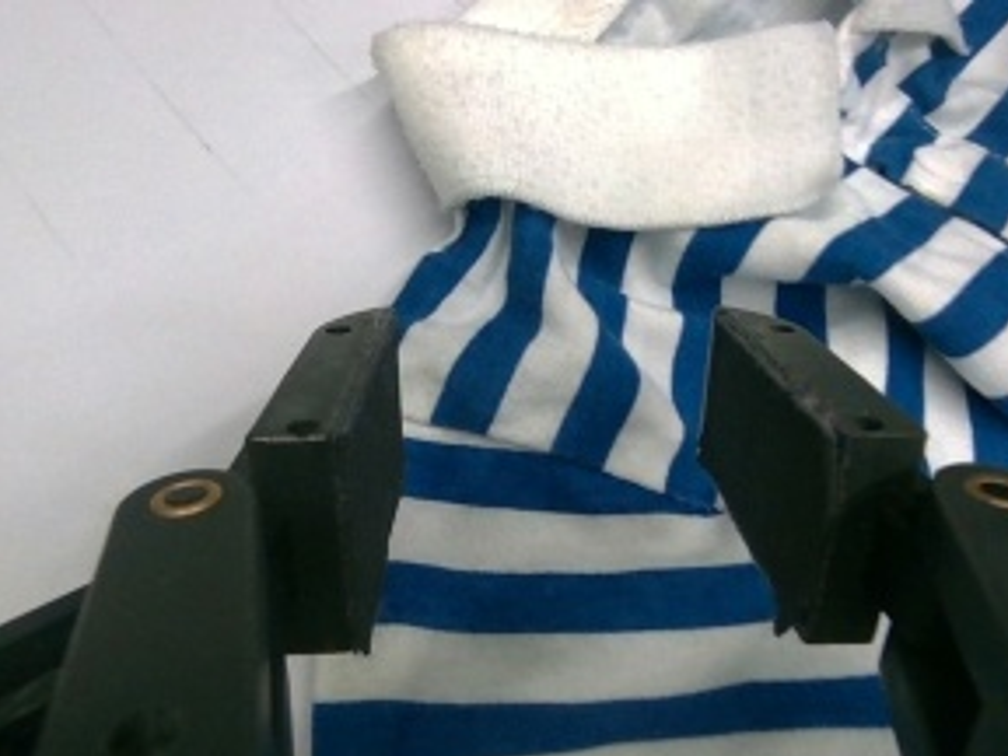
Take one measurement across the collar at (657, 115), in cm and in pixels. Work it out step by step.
True size: about 8.1 cm
Endpoints: (397, 115), (838, 115)
Size in pixels = 838 - 397 = 441 px
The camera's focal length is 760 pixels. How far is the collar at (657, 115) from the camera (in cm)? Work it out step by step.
Depth = focal length * true size / size in pixels = 760 * 8.1 / 441 = 14.0 cm
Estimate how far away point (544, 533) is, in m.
0.118
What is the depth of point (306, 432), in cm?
7.4
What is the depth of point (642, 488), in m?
0.122
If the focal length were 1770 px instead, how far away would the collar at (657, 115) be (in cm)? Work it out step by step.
Depth = focal length * true size / size in pixels = 1770 * 8.1 / 441 = 32.5 cm
